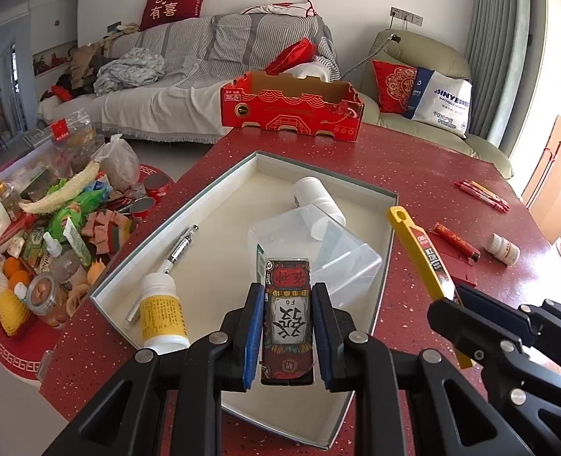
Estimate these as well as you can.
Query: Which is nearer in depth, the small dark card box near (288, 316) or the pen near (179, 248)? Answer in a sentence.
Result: Of the two, the small dark card box near (288, 316) and the pen near (179, 248), the one nearest the camera is the small dark card box.
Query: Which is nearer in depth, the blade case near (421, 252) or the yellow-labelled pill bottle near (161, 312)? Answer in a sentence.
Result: Of the two, the blade case near (421, 252) and the yellow-labelled pill bottle near (161, 312), the one nearest the camera is the blade case.
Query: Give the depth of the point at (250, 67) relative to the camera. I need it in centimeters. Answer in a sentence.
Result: The point at (250, 67) lies at roughly 140.9cm from the camera.
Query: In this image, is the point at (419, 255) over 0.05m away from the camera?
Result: yes
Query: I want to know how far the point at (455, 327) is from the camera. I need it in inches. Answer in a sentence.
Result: From where the picture was taken, the point at (455, 327) is about 3.4in away.
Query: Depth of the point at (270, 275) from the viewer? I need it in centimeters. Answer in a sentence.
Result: The distance from the camera to the point at (270, 275) is 12.6cm.
